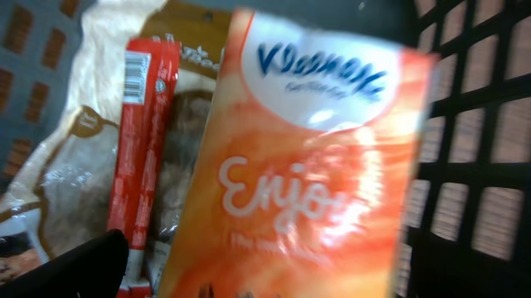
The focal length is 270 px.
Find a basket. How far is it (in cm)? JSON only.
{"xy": [39, 23], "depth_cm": 15.9}
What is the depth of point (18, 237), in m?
0.165
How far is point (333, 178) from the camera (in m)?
0.065
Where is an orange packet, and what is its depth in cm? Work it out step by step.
Location: (286, 235)
Opposite edges: (200, 153), (403, 198)
Apparent size = sqrt((403 - 200)^2 + (198 - 153)^2) = 208 px
True size ≈ 5.3 cm
Depth = focal length * true size / apparent size = 270 * 5.3 / 208 = 6.9 cm
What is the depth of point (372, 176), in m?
0.065
